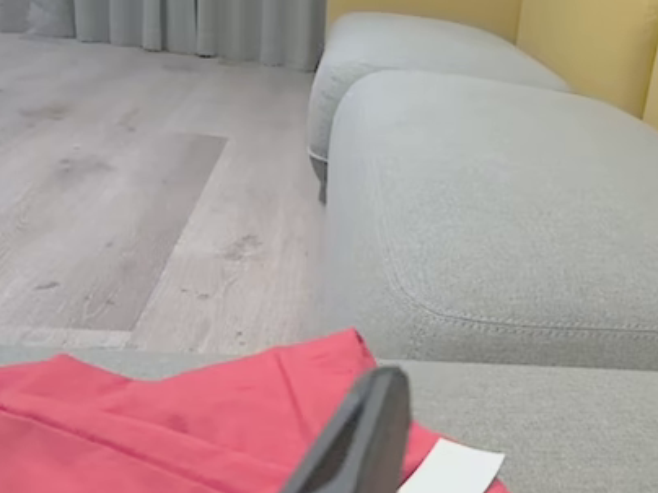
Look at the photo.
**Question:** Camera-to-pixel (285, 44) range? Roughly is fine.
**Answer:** about 360 centimeters

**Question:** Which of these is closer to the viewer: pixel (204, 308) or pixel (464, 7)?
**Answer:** pixel (204, 308)

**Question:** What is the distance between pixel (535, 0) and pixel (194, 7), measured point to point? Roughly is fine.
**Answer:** about 157 centimeters

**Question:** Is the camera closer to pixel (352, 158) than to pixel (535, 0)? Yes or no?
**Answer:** yes

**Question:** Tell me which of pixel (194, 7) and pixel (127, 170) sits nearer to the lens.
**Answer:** pixel (127, 170)

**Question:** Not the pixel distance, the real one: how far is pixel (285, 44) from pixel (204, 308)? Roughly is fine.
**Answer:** about 246 centimeters

